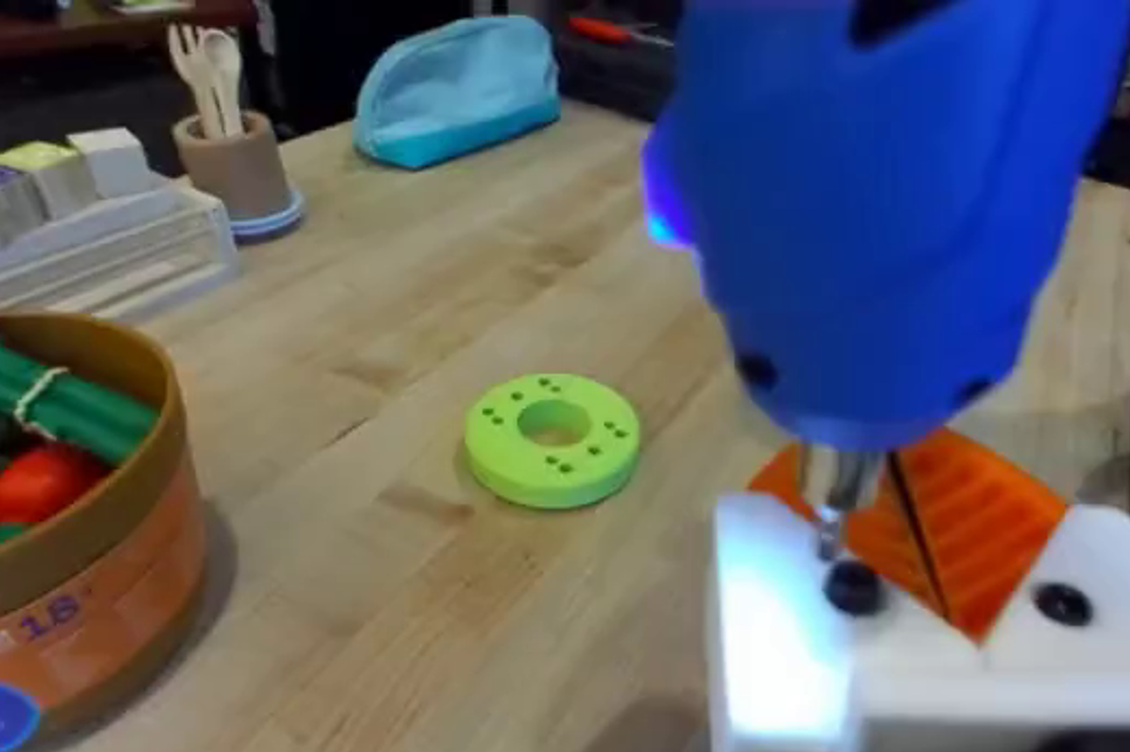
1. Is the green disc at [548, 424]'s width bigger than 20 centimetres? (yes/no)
no
